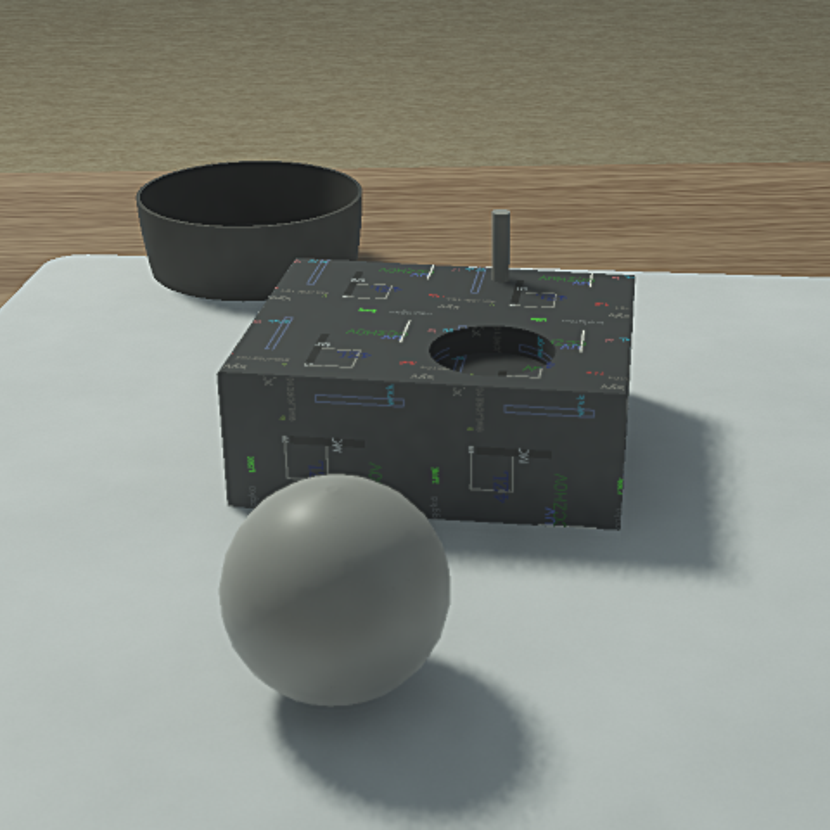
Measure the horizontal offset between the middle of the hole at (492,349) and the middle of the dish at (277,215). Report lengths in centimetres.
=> 22.5 cm
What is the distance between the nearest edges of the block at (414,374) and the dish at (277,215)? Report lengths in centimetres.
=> 7.4 cm
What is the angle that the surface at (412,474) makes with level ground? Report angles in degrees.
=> 90°
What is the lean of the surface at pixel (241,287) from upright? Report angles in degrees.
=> 9°
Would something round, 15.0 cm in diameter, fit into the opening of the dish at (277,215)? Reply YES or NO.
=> NO
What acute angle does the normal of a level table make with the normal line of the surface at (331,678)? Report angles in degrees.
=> 75°
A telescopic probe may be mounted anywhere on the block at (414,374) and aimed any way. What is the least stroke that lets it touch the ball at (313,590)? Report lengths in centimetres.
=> 5.8 cm
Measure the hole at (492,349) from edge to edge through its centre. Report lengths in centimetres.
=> 4.0 cm
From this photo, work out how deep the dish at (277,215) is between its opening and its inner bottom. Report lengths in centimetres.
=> 2.9 cm
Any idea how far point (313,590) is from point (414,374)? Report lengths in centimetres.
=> 11.6 cm
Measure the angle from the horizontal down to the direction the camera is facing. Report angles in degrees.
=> 26°
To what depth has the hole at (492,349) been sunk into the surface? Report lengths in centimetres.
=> 1.0 cm
